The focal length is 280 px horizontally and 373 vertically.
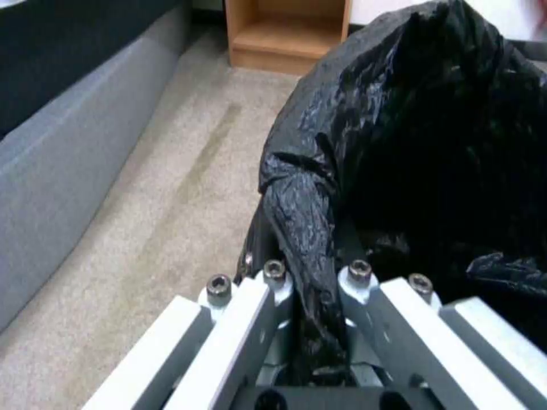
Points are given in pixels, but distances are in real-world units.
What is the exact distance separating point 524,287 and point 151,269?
508mm

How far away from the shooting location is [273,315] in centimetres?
9.4

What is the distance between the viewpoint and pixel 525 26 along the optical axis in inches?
38.54

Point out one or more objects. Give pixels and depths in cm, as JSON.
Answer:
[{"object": "black liner bag", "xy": [307, 227], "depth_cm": 10.5}]

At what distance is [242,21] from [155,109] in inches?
16.37

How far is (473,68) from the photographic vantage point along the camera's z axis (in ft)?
0.505

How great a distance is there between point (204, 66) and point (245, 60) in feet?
0.498

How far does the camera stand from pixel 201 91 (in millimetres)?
891

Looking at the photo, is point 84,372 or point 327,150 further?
point 84,372

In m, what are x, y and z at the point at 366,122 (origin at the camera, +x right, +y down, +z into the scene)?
(0.045, -0.029, 0.135)

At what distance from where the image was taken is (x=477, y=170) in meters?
0.187

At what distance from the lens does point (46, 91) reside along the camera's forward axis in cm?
47.6

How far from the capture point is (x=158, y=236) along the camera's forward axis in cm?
55.0

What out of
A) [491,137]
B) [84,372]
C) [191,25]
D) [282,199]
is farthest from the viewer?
[191,25]

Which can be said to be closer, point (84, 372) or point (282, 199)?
point (282, 199)

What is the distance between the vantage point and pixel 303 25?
3.471ft

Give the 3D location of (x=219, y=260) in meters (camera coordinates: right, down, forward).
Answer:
(-0.100, 0.080, 0.518)

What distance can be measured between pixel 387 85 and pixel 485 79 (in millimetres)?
67
